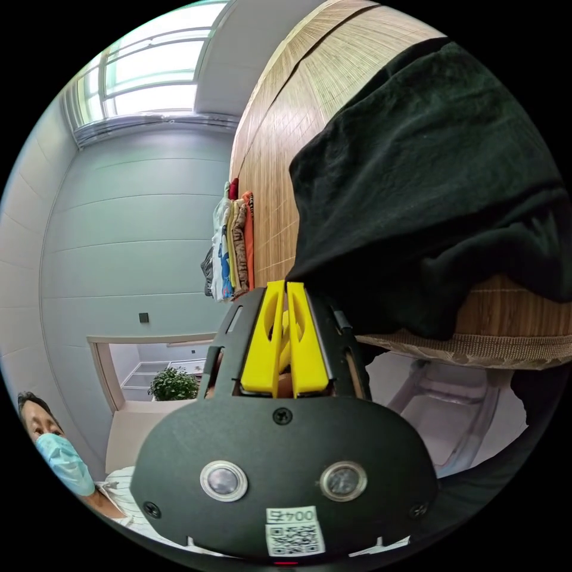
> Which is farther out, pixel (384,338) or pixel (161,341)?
pixel (161,341)
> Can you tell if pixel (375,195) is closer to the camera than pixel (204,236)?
yes
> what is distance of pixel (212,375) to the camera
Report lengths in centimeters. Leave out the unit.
6.3
